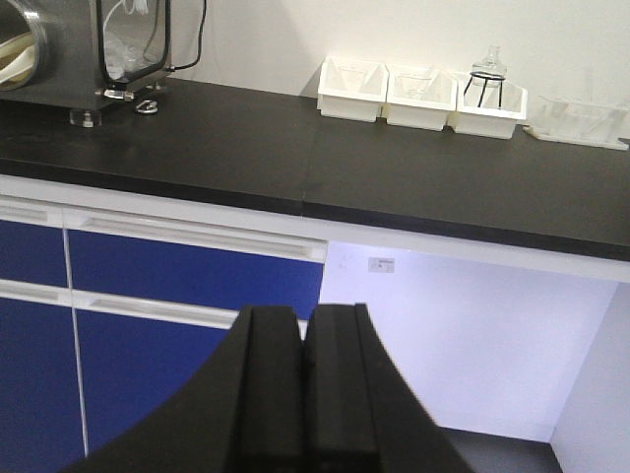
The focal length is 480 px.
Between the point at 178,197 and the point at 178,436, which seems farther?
the point at 178,197

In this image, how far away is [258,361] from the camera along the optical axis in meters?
0.096

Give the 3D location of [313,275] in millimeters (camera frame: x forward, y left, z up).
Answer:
(740, -16, -90)

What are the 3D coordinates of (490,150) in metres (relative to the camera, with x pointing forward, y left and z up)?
(1.021, -0.392, 0.138)

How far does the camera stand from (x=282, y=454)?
74mm

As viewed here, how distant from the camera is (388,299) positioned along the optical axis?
117.4cm

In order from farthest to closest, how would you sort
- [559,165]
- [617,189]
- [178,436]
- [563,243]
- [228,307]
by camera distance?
[559,165] > [617,189] > [228,307] > [563,243] > [178,436]

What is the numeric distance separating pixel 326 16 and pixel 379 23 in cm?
13.7

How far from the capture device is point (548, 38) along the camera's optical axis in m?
1.243

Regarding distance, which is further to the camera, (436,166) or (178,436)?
(436,166)

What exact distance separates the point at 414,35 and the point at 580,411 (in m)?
1.014

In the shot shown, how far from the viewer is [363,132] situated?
104.4cm

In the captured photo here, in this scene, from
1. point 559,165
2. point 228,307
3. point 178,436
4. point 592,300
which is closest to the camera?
point 178,436

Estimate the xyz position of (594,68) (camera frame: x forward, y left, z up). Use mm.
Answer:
(1265, -752, 383)

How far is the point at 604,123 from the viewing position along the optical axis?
3.879 ft

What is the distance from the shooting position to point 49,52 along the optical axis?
0.796 meters

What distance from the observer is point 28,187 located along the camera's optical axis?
0.712 meters

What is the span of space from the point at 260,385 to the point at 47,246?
30.55 inches

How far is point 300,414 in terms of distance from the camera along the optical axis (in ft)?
0.271

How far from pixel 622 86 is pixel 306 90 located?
82.7 centimetres

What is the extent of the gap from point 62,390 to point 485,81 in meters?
1.084

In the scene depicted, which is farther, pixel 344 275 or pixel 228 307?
pixel 344 275

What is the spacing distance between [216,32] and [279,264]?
0.808 m
